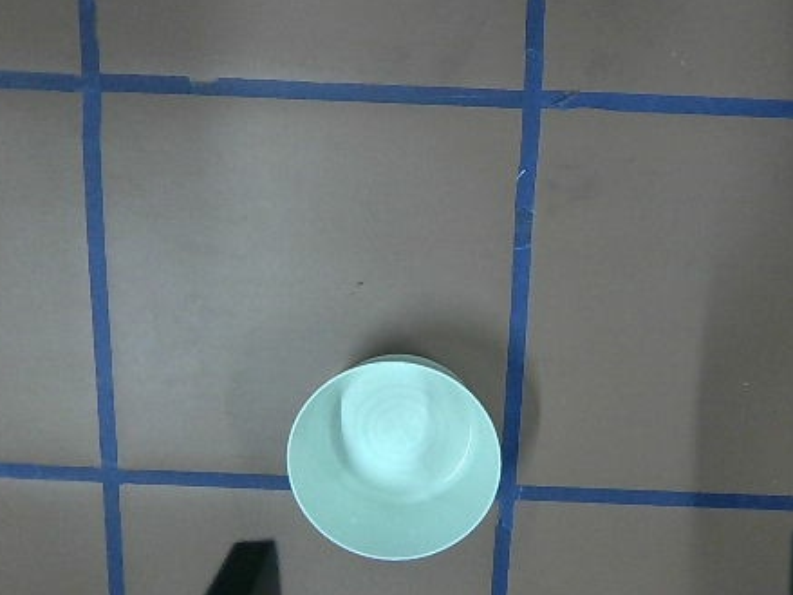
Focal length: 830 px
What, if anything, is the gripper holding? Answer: The gripper does not appear to be holding anything.
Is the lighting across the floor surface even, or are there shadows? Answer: The lighting is uneven, with soft shadows on the surface.
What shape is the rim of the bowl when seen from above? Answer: The rim of the bowl is round.
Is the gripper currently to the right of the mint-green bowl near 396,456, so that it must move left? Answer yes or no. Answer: Yes.
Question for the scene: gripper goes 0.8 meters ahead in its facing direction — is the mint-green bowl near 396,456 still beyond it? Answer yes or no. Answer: No.
